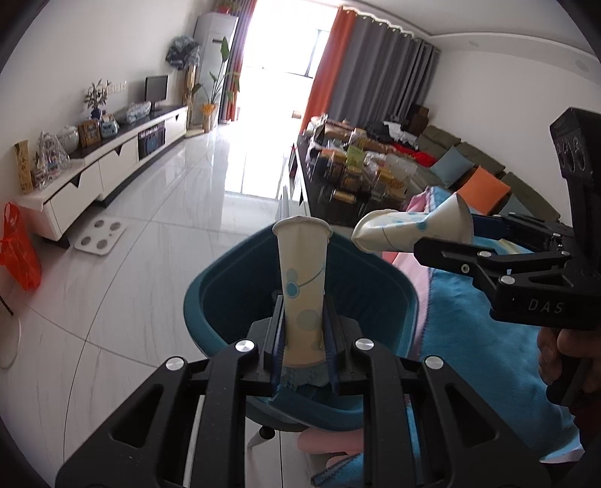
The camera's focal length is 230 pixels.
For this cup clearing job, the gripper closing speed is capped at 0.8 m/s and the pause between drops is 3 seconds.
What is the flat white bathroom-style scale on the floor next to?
It is next to the long, low white cabinet along the left wall.
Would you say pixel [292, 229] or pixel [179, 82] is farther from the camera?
pixel [179, 82]
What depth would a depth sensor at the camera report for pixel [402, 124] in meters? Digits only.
3.08
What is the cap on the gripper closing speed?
The gripper closing speed is capped at 0.8 m/s.
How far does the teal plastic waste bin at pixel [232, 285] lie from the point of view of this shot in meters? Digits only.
0.22
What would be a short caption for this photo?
Grippers handling paper cups over a bin
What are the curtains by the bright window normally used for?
They are used to block light and give privacy.
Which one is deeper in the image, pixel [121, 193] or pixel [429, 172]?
pixel [429, 172]
